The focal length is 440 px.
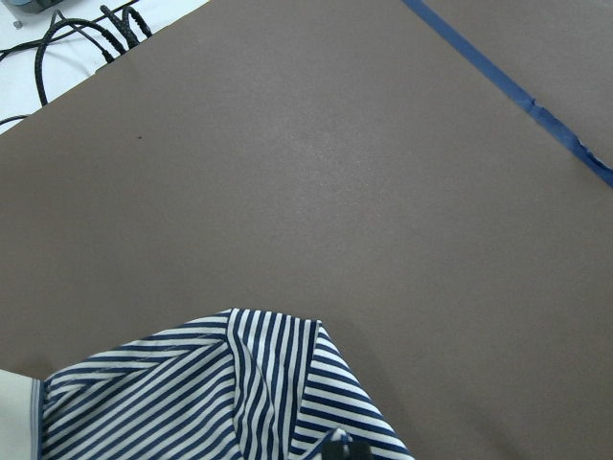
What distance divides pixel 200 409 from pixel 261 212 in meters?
0.12

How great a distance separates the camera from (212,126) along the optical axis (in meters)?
0.31

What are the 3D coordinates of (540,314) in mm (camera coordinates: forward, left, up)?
(230, -121, -45)

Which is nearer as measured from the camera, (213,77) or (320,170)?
(320,170)

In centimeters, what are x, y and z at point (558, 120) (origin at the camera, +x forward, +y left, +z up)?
(26.7, -15.2, 6.5)

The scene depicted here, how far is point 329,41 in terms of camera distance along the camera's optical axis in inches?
12.53

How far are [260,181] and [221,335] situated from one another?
0.10 m

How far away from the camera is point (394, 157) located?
277mm

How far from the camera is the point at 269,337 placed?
0.24 meters

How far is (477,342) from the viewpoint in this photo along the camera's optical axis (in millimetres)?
230

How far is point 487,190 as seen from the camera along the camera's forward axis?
259 mm

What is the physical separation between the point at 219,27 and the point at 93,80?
106 millimetres

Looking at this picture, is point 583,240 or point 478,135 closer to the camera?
point 583,240

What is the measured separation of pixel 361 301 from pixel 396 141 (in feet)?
0.34

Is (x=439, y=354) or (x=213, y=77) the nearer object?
(x=439, y=354)

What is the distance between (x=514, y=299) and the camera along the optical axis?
23.5 cm

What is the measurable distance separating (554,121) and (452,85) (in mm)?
65

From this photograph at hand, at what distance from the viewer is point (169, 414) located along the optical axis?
0.783 ft

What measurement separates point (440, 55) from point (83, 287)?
0.908ft

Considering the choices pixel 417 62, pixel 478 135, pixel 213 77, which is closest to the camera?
pixel 478 135

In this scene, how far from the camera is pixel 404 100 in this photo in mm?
290

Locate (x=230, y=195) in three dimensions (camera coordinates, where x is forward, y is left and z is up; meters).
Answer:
(0.285, 0.050, 0.021)

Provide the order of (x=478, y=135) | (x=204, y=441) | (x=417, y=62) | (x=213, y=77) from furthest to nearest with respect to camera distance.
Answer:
(x=213, y=77) > (x=417, y=62) > (x=478, y=135) > (x=204, y=441)
